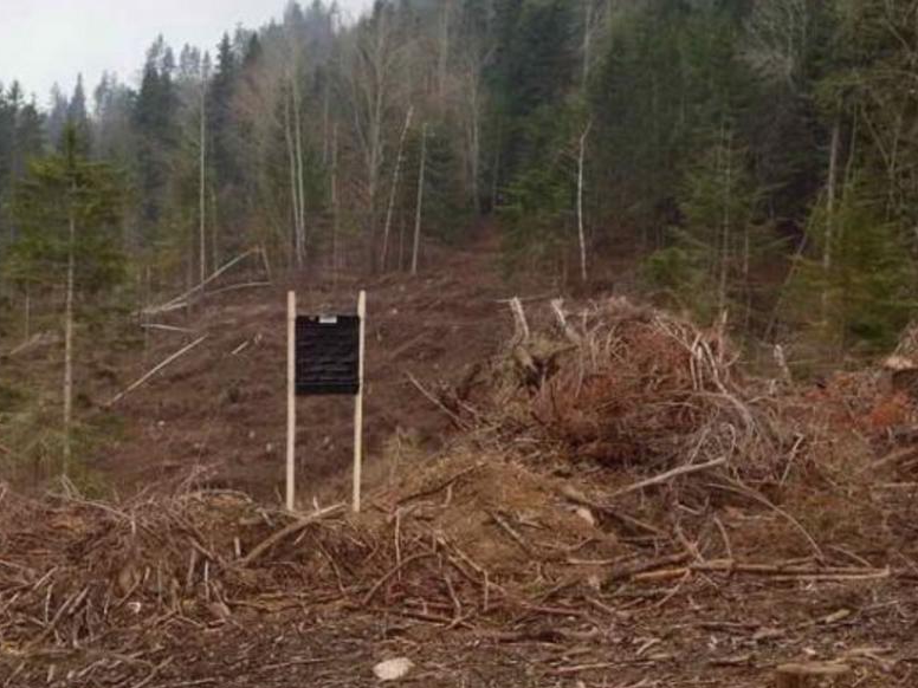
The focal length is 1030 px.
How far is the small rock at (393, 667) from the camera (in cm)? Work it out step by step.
Edges: (373, 674), (414, 664)
Physical span ≈ 18.7 cm
Span in the image = √((414 − 373)² + (674 − 664)²) = 42 px
Depth = focal length × physical span ÷ span in the image = 1030 × 18.7 ÷ 42 = 458.6 cm
